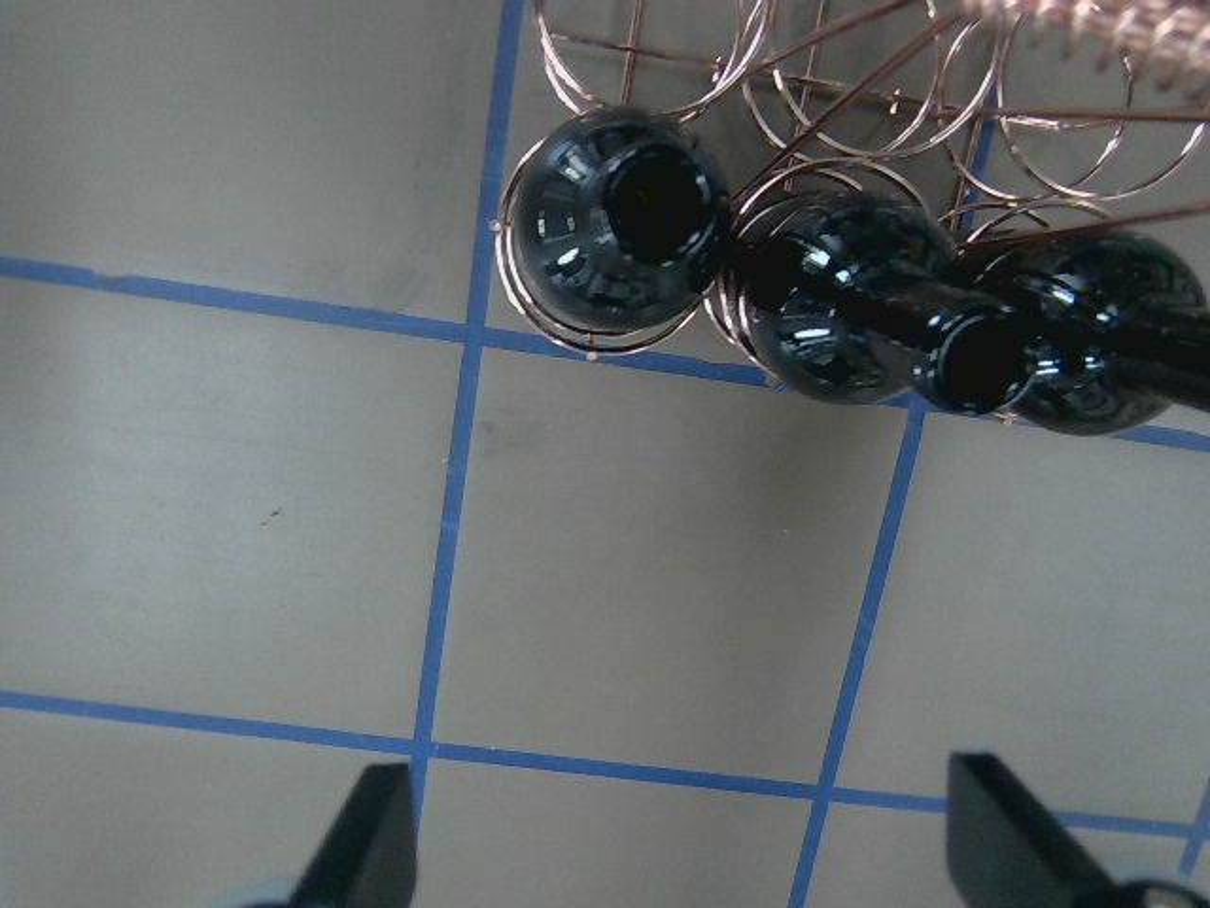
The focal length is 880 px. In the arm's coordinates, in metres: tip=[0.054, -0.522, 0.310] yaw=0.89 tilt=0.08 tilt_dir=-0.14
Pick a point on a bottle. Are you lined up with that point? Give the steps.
Bottle: pixel (851, 313)
Where the gripper would land: (609, 460)
Offset right in the image ≈ 0.067 m
Offset up in the image ≈ 0.078 m
Image right, in the arm's axes = (cos(yaw), sin(yaw)) = (cos(0.89), sin(0.89)) = (0.629, 0.777)
Image up, in the arm's axes = (-sin(yaw), cos(yaw)) = (-0.777, 0.629)
Move = offset right × image right + offset up × image up = 0.067 × (0.629, 0.777) + 0.078 × (-0.777, 0.629) = (-0.018, 0.101) m
Goal = tip + move = (0.054, -0.522) + (-0.018, 0.101) = (0.036, -0.421) m
Distance to move = √((-0.018)² + 0.101²) = 0.103 m
Lined up (within 0.02 m)? 0.103 ≥ 0.02, so no
